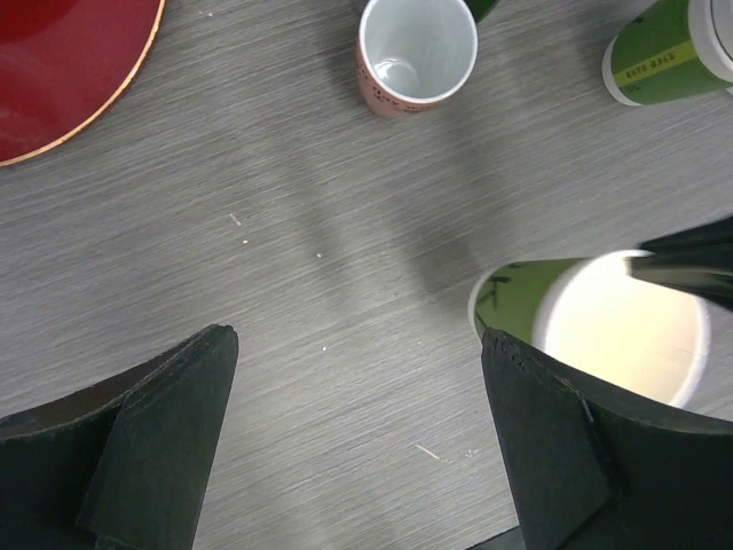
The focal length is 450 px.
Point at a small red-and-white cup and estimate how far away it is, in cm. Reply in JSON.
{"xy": [418, 45], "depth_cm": 30.4}
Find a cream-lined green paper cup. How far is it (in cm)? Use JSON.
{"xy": [635, 332], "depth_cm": 21.3}
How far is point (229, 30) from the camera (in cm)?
31.7
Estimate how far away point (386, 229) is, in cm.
34.9
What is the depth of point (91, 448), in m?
0.070
